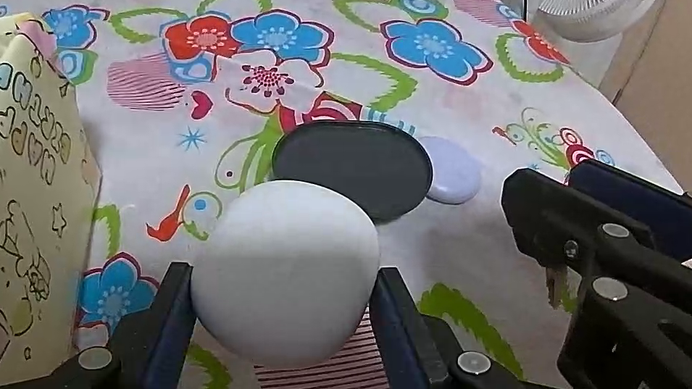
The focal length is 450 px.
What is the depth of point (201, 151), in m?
0.23
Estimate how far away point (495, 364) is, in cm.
7.1
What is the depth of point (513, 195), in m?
0.12
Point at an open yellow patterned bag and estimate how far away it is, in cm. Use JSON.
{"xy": [1, 205], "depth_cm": 10.9}
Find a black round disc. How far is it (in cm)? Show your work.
Position in the image: (352, 169)
Opposite edges: (286, 132), (428, 194)
Apparent size = sqrt((428 - 286)^2 + (194 - 132)^2) = 155 px
Real size: about 7.4 cm
Distance from the camera = focal length * real size / apparent size = 450 * 7.4 / 155 = 21.5 cm
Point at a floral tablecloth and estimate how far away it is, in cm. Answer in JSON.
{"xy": [428, 60], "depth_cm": 29.1}
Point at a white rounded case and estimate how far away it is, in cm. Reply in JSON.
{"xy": [288, 270], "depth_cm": 10.8}
